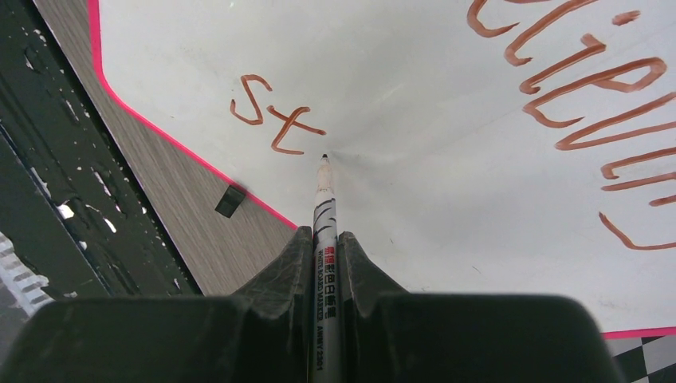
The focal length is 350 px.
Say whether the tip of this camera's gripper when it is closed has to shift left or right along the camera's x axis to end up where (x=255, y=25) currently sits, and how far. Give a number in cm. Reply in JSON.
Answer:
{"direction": "left", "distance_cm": 3.1}

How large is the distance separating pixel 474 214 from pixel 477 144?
45 mm

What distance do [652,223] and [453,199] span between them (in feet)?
0.265

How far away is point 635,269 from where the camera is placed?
165 millimetres

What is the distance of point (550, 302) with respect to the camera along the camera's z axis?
34mm

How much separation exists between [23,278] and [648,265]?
0.413m

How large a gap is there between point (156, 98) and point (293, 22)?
0.383ft

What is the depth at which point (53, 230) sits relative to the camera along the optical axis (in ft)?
0.877

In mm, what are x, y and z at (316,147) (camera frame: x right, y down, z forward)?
(-9, -27, 190)

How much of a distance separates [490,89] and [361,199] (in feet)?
0.322

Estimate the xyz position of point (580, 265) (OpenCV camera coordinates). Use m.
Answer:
(0.127, 0.036, 0.176)

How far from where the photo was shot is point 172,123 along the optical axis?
225mm

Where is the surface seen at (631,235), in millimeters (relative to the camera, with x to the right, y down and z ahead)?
(133, 18, 152)

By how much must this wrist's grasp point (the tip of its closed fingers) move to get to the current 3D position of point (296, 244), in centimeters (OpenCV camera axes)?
(-1.0, -0.1, -2.7)

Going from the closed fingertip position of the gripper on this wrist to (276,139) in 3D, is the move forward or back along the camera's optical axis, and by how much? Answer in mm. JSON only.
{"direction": "forward", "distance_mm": 49}

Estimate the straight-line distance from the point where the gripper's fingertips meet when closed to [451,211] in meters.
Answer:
0.076

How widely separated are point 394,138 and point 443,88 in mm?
34

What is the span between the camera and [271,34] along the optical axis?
150 mm

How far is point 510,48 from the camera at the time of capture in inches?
4.67

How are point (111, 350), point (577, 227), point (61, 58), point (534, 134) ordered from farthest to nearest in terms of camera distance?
point (61, 58)
point (577, 227)
point (534, 134)
point (111, 350)

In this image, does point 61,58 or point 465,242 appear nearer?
point 465,242

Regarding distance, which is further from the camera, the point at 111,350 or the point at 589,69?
the point at 589,69

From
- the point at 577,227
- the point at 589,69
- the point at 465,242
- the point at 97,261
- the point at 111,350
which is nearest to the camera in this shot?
the point at 111,350

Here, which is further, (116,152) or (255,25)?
(116,152)

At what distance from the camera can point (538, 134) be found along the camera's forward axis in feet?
0.447

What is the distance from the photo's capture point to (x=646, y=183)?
0.438 ft

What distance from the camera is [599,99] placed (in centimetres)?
11.9
